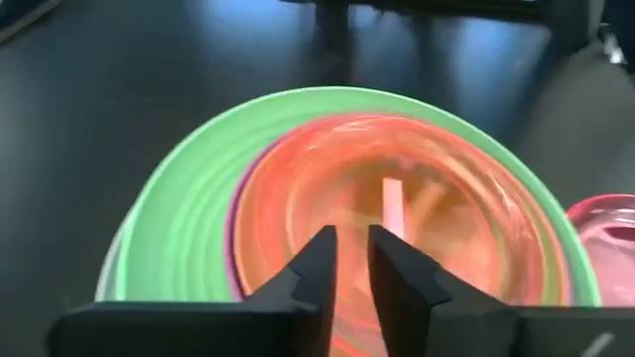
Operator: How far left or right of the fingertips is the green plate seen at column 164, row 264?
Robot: 9.6 centimetres left
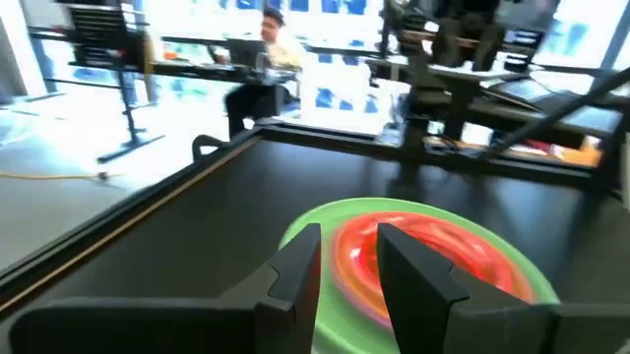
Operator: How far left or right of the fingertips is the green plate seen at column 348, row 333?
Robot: 1.6 centimetres right
